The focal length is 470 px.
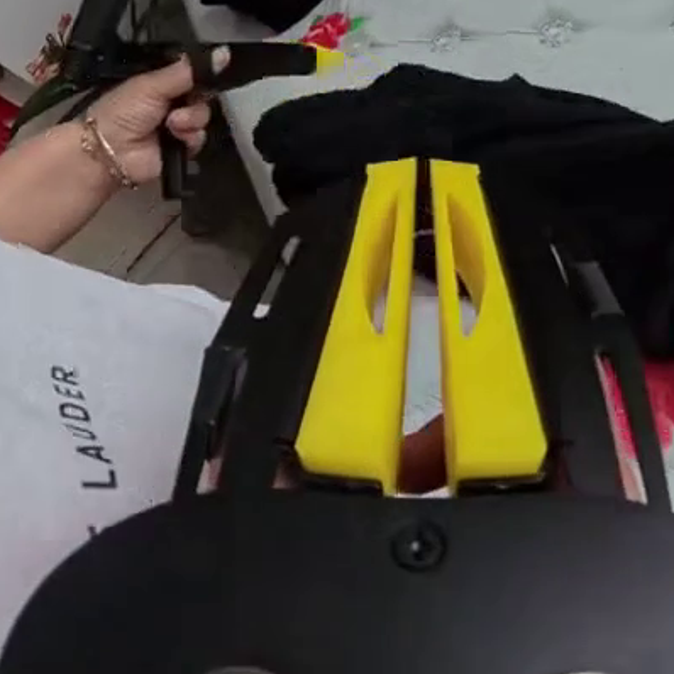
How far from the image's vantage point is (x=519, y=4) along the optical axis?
367 millimetres

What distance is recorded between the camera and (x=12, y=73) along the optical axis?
110.9 cm

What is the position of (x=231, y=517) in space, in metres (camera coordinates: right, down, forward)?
(-0.013, 0.023, 0.059)

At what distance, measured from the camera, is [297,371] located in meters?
0.078

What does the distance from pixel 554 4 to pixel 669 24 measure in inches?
4.75

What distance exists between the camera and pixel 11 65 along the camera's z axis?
1.084 m

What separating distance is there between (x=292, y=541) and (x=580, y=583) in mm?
33

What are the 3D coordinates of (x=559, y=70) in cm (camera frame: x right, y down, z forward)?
(19.7, -22.5, 33.6)

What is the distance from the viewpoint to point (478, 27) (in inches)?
15.50

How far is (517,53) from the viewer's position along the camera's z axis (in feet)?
1.192

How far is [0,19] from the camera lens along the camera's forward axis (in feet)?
3.161

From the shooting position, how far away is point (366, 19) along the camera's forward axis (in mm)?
489

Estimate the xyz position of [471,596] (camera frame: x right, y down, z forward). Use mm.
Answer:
(14, 30, 50)

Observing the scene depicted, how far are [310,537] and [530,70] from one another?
16.98 inches

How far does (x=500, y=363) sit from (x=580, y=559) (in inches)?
1.30

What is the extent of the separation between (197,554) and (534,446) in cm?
4.6

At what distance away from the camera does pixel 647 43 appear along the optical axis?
0.287 metres
